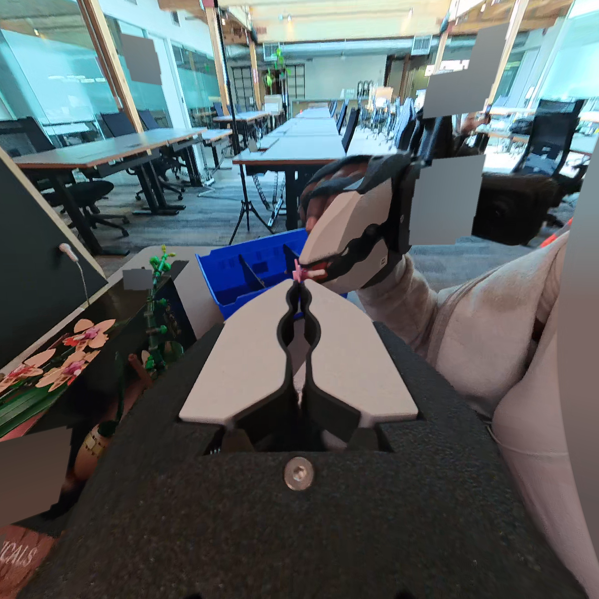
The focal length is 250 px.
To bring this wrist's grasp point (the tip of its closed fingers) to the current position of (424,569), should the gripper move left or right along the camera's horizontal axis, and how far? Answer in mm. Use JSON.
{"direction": "right", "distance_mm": 19}

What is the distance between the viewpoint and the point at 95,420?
0.730ft

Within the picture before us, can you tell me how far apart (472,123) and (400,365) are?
345.0 centimetres

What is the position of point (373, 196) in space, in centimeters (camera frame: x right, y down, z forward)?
(4.7, -6.6, 16.1)

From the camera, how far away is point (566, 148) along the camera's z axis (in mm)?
1899

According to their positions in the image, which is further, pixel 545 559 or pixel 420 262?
pixel 420 262

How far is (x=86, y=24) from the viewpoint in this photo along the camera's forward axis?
3.092m

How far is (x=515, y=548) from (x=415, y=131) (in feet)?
12.554

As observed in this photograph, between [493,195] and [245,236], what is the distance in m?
2.485

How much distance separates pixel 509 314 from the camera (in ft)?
0.967

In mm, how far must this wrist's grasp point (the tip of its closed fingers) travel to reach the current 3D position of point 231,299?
481

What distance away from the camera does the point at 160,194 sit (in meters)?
3.061

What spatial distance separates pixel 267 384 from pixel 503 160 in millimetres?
4671

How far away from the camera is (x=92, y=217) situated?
100.98 inches

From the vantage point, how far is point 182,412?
0.214 feet

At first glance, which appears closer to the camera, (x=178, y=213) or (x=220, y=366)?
(x=220, y=366)

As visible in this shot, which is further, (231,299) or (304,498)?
(231,299)

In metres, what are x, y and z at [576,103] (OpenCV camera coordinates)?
(2.029, -1.436, 1.840)

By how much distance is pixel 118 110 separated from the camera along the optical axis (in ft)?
12.973

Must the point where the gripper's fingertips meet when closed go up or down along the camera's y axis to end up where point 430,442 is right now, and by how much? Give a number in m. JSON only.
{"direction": "down", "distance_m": 0.042}

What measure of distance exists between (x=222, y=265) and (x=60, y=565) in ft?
1.909

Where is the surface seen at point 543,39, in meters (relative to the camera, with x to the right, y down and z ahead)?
(4.372, -4.657, 4.495)

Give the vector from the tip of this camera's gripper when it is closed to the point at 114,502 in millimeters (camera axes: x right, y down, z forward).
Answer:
(-37, 49, -95)

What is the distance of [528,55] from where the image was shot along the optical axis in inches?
182.76

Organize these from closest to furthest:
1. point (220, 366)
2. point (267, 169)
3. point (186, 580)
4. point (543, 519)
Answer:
point (186, 580) → point (220, 366) → point (543, 519) → point (267, 169)

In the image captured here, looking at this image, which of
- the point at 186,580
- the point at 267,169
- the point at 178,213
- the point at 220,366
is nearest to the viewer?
the point at 186,580

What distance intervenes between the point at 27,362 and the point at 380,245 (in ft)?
1.027
